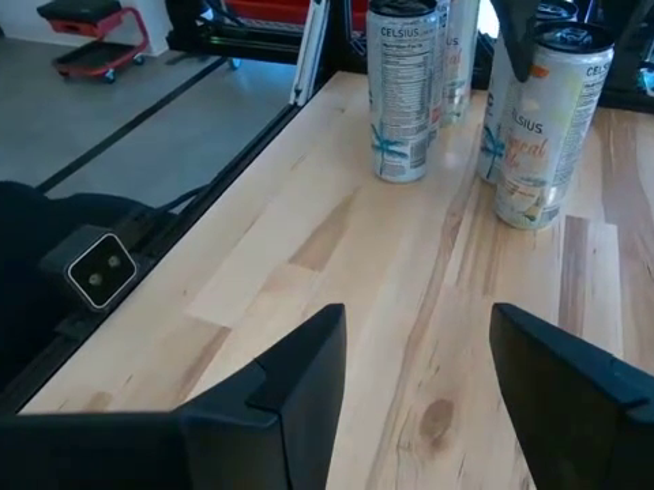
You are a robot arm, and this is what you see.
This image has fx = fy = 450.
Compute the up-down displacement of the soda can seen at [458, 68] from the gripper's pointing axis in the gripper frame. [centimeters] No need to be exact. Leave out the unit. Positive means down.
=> -7
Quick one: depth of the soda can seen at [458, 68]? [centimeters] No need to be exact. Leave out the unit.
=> 45
